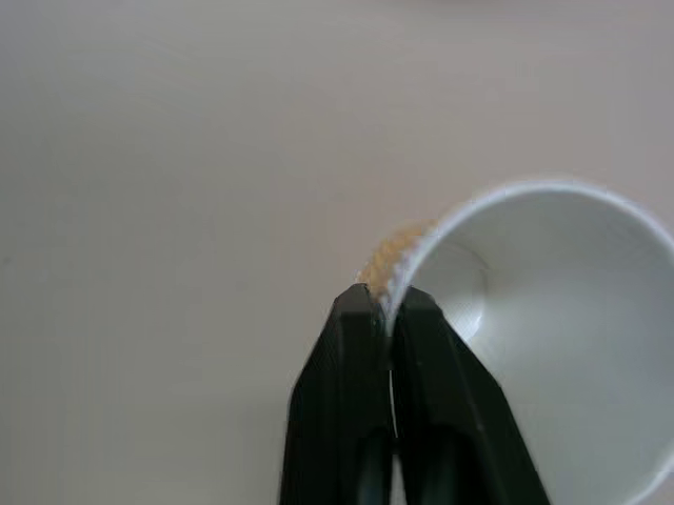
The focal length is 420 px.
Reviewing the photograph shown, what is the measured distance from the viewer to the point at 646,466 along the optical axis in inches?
3.54

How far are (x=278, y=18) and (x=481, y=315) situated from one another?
0.137 meters

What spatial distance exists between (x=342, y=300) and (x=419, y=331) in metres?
0.016

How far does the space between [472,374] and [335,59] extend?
0.144 m

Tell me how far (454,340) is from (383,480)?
25 mm

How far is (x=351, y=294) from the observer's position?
8.1 cm

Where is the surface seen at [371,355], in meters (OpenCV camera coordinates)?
(0.006, 0.016, 0.067)

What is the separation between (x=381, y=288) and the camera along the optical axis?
0.081 m

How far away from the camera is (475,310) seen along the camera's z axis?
149mm

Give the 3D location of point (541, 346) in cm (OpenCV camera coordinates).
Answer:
(6.5, 2.9, 12.9)

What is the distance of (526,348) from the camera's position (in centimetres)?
13.3

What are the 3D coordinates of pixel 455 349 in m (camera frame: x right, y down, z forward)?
(0.020, 0.016, 0.068)

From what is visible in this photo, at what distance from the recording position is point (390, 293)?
0.078m

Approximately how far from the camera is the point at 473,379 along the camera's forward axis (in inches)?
2.56

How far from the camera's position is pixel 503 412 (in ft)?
0.206

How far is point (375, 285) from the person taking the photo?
0.084m

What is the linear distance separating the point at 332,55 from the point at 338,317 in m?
0.132

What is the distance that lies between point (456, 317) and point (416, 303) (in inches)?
3.01

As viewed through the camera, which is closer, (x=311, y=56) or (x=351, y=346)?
(x=351, y=346)
